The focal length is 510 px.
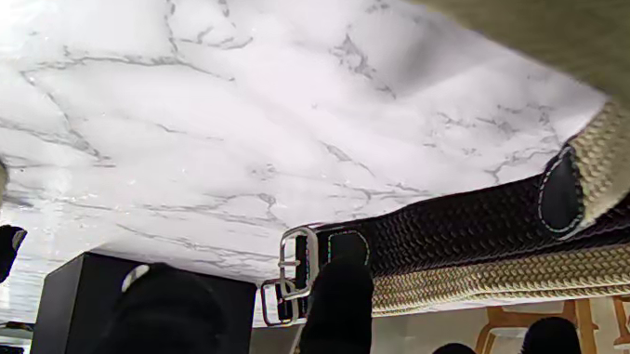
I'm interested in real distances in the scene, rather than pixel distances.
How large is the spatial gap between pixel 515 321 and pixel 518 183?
508 mm

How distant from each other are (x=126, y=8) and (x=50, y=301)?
0.388m

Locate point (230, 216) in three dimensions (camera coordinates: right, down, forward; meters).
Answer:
(-0.046, 0.023, 0.305)

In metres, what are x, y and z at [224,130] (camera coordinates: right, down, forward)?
(-0.033, -0.017, 0.210)

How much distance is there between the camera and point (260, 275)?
0.451 meters

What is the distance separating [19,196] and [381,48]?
0.241 meters

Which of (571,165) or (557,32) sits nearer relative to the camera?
(557,32)

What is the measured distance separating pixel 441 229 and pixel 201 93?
0.122 metres

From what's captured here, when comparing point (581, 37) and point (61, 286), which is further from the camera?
point (61, 286)

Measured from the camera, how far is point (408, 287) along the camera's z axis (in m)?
0.359

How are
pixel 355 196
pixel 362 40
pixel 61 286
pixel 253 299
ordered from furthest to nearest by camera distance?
pixel 253 299 > pixel 61 286 > pixel 355 196 > pixel 362 40

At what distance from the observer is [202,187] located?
268mm

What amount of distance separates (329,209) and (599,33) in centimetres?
18.7

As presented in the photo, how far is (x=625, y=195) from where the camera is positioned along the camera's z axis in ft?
0.544

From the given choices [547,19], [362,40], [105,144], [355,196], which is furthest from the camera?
[355,196]

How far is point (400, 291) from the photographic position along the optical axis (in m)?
0.366

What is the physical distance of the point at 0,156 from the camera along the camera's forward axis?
25.2cm

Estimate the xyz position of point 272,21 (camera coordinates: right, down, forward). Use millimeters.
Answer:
(-10, -41, 148)

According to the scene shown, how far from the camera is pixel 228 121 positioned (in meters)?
0.203

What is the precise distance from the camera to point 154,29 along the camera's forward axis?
0.522 feet

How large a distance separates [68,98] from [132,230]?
166mm

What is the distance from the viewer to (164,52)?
0.550 ft

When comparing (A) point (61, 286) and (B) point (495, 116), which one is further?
(A) point (61, 286)
